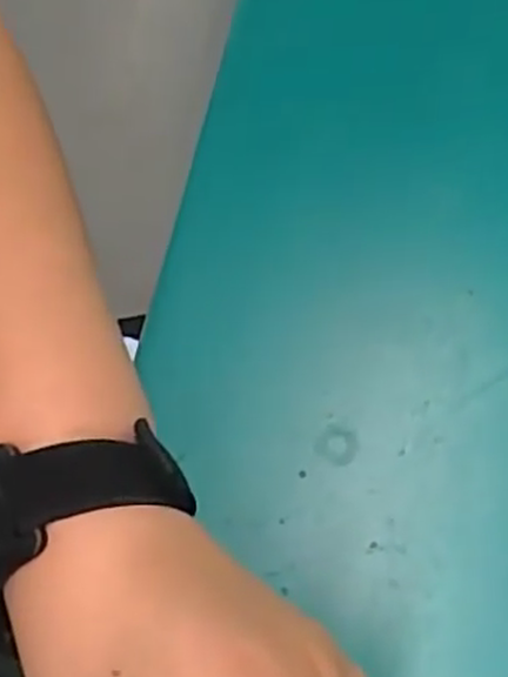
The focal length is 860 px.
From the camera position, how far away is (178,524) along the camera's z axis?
0.812 ft

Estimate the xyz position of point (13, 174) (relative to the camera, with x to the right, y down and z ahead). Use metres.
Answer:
(-0.077, -0.051, 0.294)

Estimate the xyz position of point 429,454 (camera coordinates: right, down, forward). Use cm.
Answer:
(6.9, 4.6, 33.1)

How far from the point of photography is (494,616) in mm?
307

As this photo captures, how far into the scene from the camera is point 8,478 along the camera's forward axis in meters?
0.239

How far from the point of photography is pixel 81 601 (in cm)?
21.9

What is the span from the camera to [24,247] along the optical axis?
27.8cm

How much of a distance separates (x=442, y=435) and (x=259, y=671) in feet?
0.516

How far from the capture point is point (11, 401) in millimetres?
249

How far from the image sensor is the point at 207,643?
204 millimetres

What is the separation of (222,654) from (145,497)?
59 mm

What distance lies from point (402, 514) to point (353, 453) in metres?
0.030

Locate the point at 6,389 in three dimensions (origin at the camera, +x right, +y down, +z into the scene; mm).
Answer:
(-69, 16, 250)

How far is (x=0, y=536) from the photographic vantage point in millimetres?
233

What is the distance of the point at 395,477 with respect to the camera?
328 millimetres
